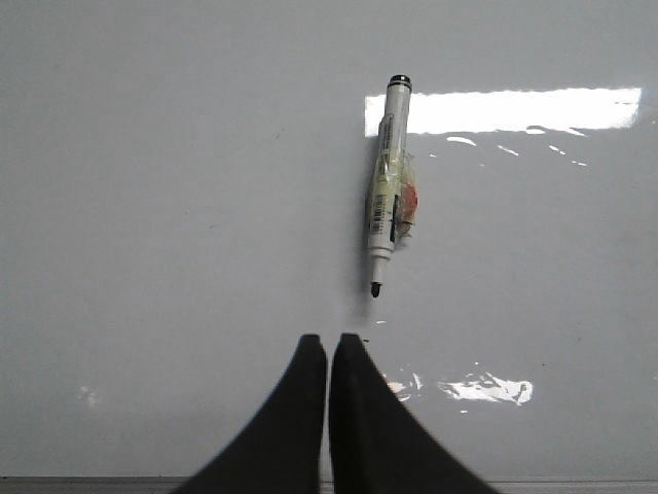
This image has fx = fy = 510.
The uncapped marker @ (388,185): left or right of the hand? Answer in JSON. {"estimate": "right"}
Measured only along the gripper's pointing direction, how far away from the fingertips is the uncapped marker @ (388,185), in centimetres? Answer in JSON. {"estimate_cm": 17.8}
